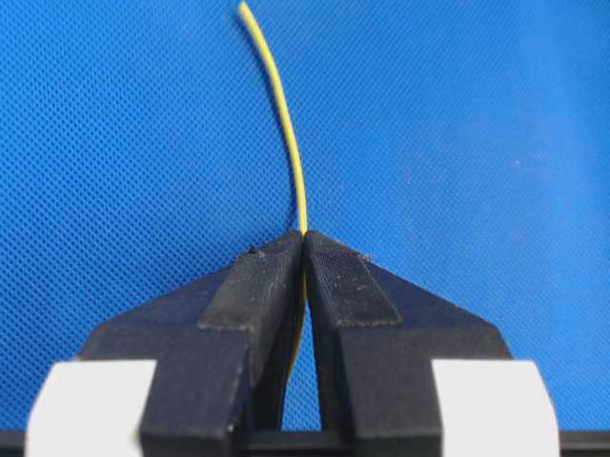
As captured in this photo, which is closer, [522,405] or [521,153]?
[522,405]

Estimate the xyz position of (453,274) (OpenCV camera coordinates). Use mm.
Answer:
(48, 15, 185)

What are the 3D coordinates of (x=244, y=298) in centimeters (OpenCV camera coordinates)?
(-0.8, 1.1, 9.2)

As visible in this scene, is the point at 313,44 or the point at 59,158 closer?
the point at 59,158

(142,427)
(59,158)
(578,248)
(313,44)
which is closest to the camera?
(142,427)

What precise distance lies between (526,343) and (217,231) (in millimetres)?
103

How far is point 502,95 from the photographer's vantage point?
0.650 ft

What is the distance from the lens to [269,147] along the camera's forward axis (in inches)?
6.71

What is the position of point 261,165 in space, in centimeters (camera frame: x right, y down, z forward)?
(-0.9, -1.7, 16.9)

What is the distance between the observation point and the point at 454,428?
6.3 centimetres

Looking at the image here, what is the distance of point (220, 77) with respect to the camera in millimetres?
169

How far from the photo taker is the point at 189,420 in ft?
0.205

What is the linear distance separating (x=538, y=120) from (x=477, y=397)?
6.20 inches

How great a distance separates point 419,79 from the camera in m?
0.189

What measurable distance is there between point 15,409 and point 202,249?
59 mm

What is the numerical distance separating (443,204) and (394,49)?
0.050 metres

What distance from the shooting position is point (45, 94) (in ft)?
0.506

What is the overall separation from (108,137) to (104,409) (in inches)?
4.20

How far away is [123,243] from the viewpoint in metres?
0.155

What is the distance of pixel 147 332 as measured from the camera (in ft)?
0.249

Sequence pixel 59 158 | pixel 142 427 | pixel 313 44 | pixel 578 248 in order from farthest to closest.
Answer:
pixel 578 248
pixel 313 44
pixel 59 158
pixel 142 427

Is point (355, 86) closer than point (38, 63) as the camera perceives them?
No

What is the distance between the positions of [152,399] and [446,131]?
0.484 ft
